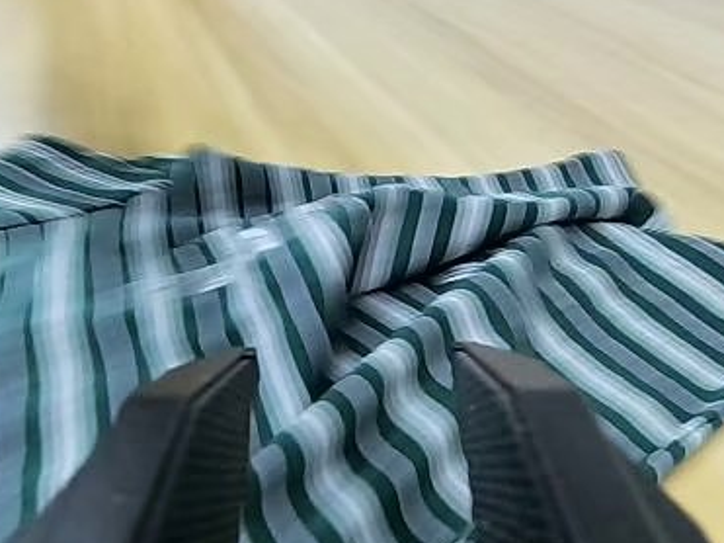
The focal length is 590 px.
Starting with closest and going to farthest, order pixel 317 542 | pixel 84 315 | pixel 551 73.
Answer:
pixel 317 542 < pixel 84 315 < pixel 551 73

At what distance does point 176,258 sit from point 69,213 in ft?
0.186

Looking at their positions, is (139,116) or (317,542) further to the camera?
(139,116)

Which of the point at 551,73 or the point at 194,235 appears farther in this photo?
the point at 551,73

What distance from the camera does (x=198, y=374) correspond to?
8.5cm

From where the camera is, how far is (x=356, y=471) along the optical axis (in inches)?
6.30

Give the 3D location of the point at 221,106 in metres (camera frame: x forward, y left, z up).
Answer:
(0.368, 0.086, 0.101)

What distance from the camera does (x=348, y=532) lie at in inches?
5.86

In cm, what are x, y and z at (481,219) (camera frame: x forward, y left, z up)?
(22.7, -4.6, 2.0)

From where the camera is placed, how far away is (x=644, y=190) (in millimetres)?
284

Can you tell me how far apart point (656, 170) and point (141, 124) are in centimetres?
28.1

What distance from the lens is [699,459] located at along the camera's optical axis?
172 millimetres

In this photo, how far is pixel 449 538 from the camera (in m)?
0.150

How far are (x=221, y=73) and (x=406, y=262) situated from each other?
0.255m

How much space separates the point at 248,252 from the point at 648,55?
34.2 cm

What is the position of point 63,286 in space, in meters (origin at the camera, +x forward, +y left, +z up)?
(0.216, 0.108, -0.005)

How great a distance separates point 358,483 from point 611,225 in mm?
159

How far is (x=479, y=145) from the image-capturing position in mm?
322

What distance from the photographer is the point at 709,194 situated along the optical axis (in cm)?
27.9

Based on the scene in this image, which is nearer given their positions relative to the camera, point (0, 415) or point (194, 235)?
point (0, 415)

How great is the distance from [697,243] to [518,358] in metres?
0.191

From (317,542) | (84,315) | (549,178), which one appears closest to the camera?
(317,542)

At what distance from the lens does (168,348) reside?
19.1 centimetres
